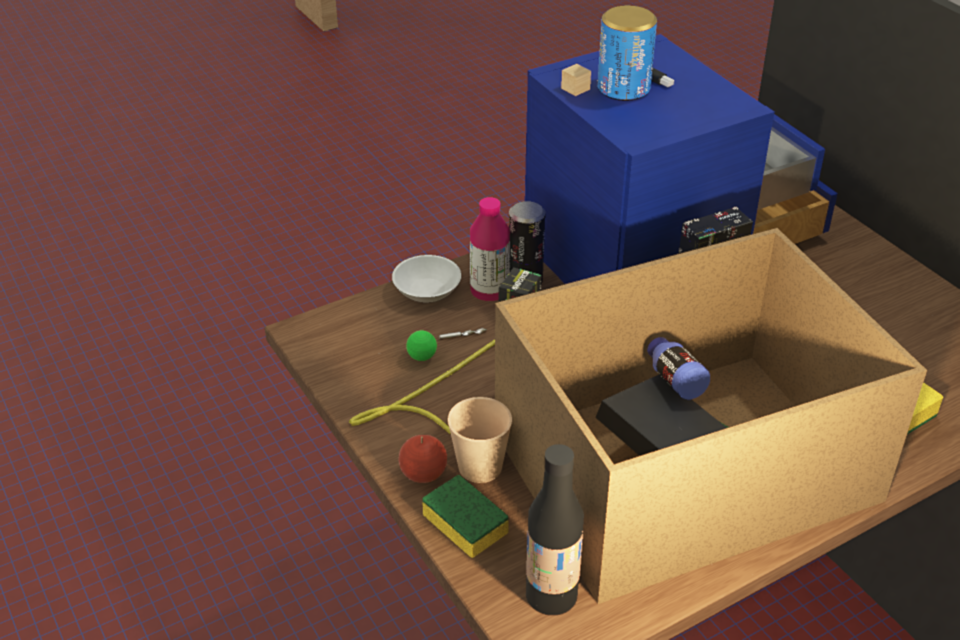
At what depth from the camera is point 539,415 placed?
1.395 meters

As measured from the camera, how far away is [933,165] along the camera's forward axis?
69.95 inches

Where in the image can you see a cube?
[576,79]

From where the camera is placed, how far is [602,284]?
1.485 m

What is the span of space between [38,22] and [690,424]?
3.427 meters

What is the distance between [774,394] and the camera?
163.4 cm

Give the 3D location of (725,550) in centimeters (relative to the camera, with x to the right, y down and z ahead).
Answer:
(28.9, 27.1, 140.9)

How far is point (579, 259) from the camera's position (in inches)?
69.30

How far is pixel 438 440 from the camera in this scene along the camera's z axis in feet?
4.946

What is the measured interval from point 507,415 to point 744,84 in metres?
2.589

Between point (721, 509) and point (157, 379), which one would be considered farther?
point (157, 379)

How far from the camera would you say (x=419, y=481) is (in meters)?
1.494

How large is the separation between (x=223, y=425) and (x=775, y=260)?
4.776 feet

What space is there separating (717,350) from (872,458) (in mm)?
299

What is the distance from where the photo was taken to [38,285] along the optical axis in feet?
9.890

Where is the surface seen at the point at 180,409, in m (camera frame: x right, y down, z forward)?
(-0.667, 0.199, 2.667)

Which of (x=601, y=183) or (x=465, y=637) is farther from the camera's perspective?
(x=465, y=637)

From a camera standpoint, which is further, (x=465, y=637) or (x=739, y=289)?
(x=465, y=637)
